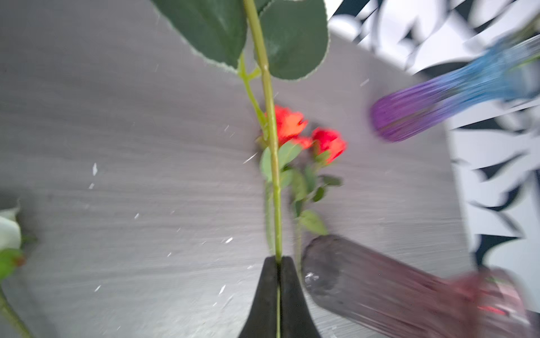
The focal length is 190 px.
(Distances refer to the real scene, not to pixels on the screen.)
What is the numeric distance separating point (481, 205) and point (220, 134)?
0.797 meters

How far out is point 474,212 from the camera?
59.7 cm

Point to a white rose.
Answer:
(8, 228)

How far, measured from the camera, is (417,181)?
0.498 metres

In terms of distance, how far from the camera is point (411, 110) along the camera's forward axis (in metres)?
0.380

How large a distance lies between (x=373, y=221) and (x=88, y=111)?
495mm

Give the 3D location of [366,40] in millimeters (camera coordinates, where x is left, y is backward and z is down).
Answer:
(-252, -534, -319)

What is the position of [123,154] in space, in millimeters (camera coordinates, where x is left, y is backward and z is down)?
(189, -233, -8)

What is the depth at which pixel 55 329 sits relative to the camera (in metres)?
0.186

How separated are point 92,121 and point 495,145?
3.123 feet

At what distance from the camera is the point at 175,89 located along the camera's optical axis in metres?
0.273

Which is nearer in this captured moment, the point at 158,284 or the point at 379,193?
the point at 158,284

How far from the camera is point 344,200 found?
37.8cm

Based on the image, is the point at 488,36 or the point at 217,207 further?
the point at 488,36

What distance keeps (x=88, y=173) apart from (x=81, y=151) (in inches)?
0.99

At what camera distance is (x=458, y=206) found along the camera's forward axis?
56.5 centimetres

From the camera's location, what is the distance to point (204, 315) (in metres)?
0.240

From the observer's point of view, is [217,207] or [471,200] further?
[471,200]
